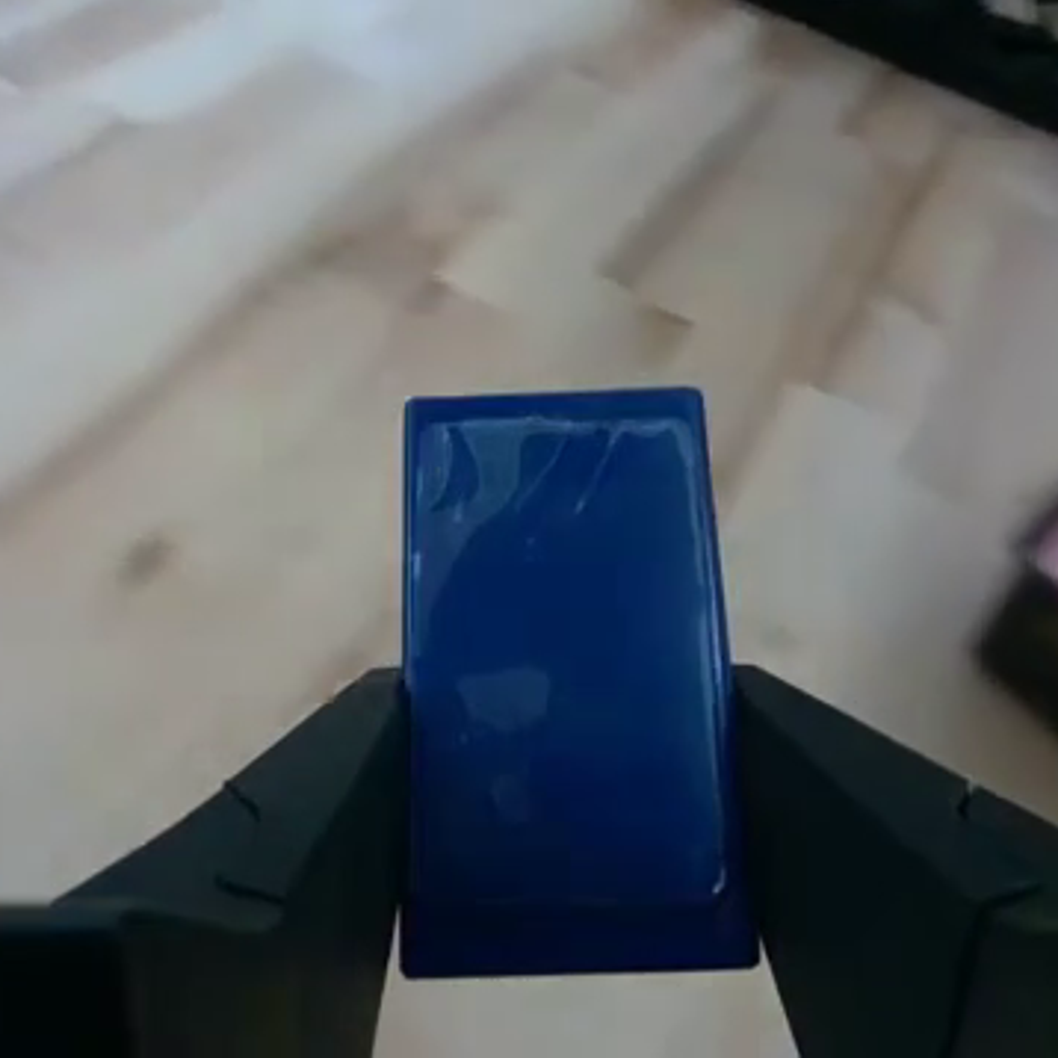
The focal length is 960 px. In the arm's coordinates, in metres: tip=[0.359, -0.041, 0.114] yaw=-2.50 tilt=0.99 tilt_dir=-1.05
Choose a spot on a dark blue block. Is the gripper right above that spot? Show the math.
Dark blue block: pixel (571, 681)
Where the gripper would land: (572, 702)
Offset right in the picture ≈ -0.006 m
Offset up in the picture ≈ -0.009 m (as if seen from straight overhead; perspective puts the point's pixel above the landing spot)
Picture right, in the arm's axes = (cos(yaw), sin(yaw)) = (cos(-2.50), sin(-2.50)) = (-0.801, -0.598)
Picture up, in the arm's axes = (-sin(yaw), cos(yaw)) = (0.598, -0.801)
Move = offset right · picture right + offset up · picture up = -0.006 · (-0.801, -0.598) + (-0.009) · (0.598, -0.801) = (-0.001, 0.011) m
Target = tip + move = (0.359, -0.041) + (-0.001, 0.011) = (0.358, -0.030) m
Length of the move = √((-0.001)² + 0.011²) = 0.011 m
Lined up (within 0.02 m)? 0.011 < 0.02, so yes
